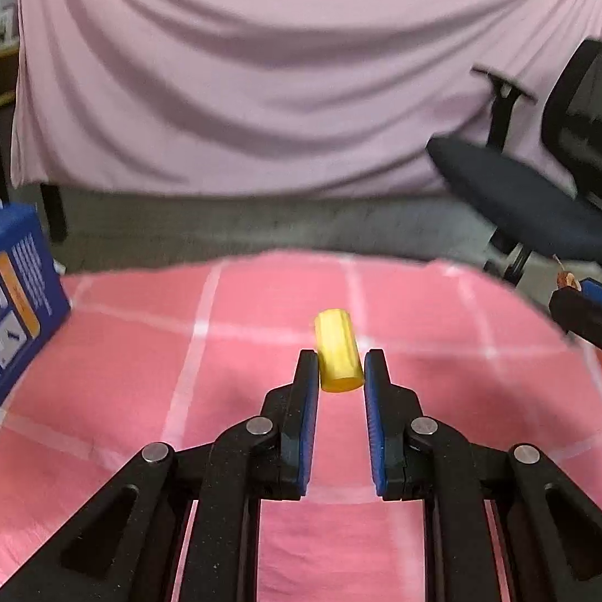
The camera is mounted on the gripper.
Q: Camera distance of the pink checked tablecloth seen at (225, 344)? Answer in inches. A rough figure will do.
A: 8
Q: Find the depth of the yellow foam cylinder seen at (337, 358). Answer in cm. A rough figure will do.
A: 12
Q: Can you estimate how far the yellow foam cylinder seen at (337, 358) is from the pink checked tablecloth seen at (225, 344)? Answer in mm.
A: 105
